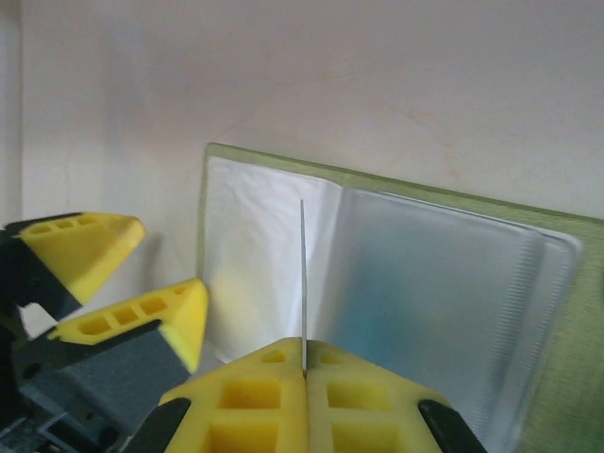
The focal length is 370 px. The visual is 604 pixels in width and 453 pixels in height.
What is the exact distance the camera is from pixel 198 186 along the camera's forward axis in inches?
8.58

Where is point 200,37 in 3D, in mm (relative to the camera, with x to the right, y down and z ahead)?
(-58, -110, 214)

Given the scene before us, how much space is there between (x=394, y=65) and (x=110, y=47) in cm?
26.7

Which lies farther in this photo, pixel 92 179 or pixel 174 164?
pixel 92 179

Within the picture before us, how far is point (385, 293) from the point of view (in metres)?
0.137

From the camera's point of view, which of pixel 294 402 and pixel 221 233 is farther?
pixel 221 233

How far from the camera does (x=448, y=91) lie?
12.0cm

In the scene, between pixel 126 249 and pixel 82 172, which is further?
pixel 82 172

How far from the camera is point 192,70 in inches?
8.69

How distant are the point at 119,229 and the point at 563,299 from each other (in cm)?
22.5

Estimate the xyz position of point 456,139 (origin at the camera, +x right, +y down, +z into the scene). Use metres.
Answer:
(0.050, -0.028, 0.119)

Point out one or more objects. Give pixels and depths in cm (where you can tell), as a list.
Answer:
- single card [303, 274]
- card holder [425, 283]: 12.6 cm

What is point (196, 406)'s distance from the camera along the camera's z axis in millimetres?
62

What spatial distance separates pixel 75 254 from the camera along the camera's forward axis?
217 mm

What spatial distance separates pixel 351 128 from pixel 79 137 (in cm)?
31.7

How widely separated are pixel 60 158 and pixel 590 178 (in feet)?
1.482

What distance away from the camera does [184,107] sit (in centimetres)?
22.7

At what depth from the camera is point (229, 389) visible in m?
0.071
